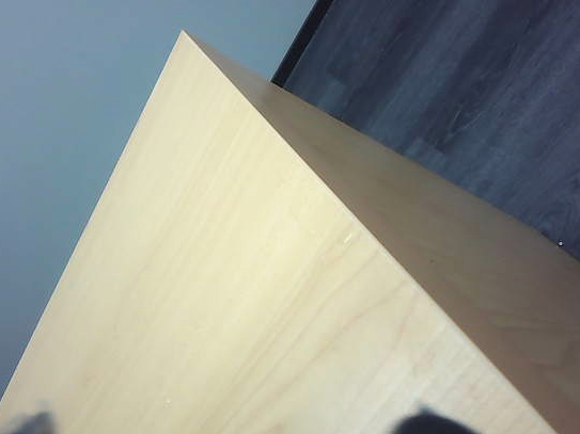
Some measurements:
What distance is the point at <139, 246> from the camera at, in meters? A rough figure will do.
approx. 0.41 m
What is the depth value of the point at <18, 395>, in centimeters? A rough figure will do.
approx. 58 cm
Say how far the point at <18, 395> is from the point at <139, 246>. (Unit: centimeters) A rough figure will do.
approx. 32 cm
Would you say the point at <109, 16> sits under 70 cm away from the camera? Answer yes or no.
no
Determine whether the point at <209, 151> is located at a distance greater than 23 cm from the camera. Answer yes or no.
yes
